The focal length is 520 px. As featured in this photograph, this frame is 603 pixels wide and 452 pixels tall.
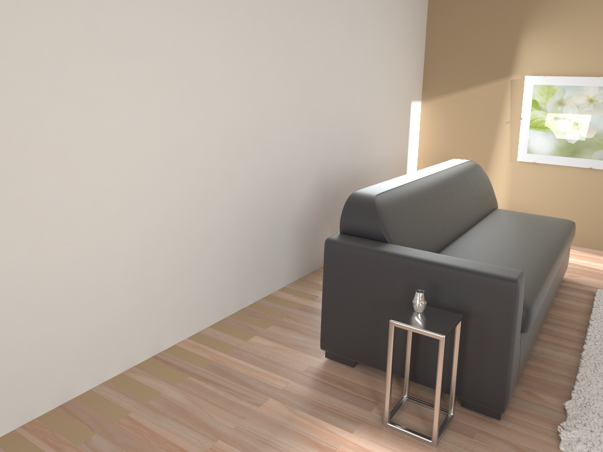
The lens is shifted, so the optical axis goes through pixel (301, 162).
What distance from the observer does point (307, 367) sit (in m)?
2.60

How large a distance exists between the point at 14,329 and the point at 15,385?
0.75ft

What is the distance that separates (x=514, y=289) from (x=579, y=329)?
141cm

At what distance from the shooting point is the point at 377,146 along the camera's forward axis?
469cm

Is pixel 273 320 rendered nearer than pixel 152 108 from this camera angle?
No

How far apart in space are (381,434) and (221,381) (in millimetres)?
787

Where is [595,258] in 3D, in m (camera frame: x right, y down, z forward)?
(2.56, 0.84, 4.51)

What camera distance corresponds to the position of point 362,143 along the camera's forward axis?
4428 mm

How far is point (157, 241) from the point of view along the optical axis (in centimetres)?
260

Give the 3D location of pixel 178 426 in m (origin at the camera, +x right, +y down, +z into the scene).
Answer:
(-0.50, 1.08, 2.12)

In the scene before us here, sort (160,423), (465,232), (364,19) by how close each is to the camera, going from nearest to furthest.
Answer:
(160,423) < (465,232) < (364,19)

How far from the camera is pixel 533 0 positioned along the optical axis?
482cm

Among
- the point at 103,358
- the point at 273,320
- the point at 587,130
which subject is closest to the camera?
the point at 103,358

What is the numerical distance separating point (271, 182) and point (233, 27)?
1016 millimetres

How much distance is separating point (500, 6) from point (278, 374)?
13.3 ft

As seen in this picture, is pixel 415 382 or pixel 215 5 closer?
pixel 415 382

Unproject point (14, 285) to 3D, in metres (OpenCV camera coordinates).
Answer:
(-1.11, 0.48, 2.00)

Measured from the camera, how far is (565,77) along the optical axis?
4.71 m

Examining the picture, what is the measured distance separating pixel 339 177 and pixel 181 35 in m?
1.96

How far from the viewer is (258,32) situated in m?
3.09

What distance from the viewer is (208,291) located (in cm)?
296

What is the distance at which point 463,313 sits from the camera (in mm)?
2215

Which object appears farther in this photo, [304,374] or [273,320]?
[273,320]
